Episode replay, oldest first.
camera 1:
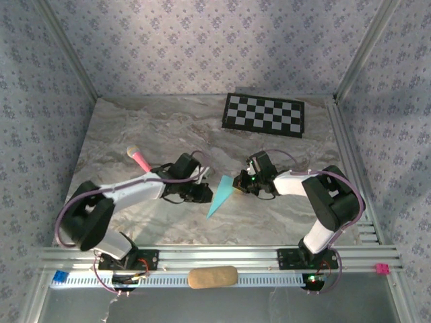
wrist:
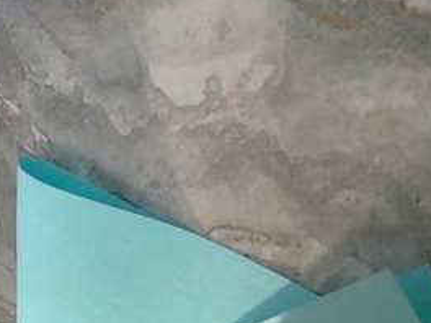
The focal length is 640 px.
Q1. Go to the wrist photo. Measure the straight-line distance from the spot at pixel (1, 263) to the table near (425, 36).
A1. 3.9 inches

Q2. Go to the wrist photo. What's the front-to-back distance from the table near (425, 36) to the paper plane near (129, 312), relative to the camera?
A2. 1.4 inches

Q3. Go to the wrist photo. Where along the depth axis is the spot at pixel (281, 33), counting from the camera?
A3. 2.9 inches

